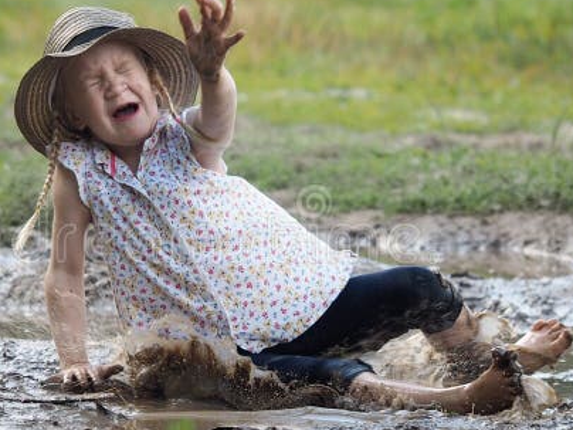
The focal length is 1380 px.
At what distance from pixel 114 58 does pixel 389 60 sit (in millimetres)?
9743

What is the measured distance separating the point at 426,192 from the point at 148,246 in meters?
3.74

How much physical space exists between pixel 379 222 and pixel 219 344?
3.31m

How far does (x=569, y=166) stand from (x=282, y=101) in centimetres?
375

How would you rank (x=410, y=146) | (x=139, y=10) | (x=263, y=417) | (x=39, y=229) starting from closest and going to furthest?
(x=263, y=417), (x=39, y=229), (x=410, y=146), (x=139, y=10)

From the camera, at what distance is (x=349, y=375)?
15.6 feet

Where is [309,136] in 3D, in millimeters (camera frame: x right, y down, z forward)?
(172, -577, 10255)

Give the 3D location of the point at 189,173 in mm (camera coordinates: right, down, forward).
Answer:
(-353, -149, 5014)

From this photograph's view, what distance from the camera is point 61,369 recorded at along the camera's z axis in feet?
16.0

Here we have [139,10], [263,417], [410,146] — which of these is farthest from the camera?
[139,10]

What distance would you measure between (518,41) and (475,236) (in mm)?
6978

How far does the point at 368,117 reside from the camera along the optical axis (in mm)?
11224

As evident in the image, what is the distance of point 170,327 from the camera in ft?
15.9

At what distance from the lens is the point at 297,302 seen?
16.1 feet

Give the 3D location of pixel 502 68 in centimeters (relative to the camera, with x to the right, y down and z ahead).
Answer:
(214, -145, 1384)

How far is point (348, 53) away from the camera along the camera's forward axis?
14.9 meters

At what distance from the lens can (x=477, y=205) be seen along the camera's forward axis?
8.27 m

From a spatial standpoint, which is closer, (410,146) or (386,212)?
(386,212)

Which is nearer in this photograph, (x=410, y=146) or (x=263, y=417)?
(x=263, y=417)

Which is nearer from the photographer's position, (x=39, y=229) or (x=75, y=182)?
(x=75, y=182)

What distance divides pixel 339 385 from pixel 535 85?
8651 mm

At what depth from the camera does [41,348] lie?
5626 mm

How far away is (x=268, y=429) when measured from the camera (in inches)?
171
